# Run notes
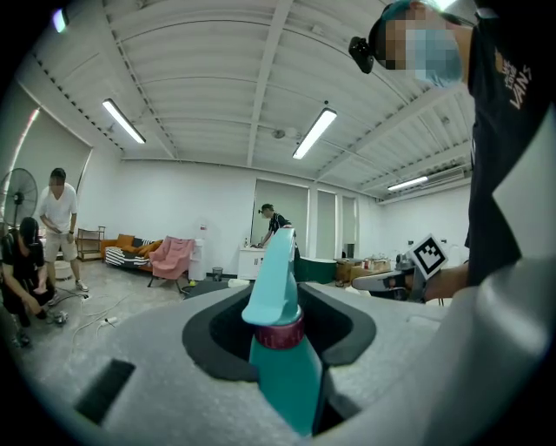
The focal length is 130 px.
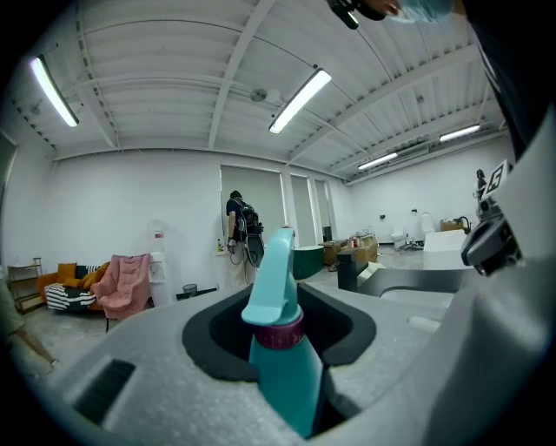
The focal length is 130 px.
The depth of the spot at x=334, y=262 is 9.3 feet.
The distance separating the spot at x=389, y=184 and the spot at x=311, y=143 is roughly 11.7 feet.
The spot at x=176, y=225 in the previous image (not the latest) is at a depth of 8.6 feet.
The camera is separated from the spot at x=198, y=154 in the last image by 7.4 feet.
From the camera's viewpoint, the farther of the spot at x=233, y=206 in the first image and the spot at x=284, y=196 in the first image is the spot at x=284, y=196 in the first image.
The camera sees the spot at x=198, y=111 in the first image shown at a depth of 5.2 feet.
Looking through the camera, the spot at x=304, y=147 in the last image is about 8.9 feet away.
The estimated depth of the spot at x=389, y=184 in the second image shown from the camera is 12.5 feet.
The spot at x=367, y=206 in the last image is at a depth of 14.8 feet.
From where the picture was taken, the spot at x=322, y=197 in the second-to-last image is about 12.8 feet away.
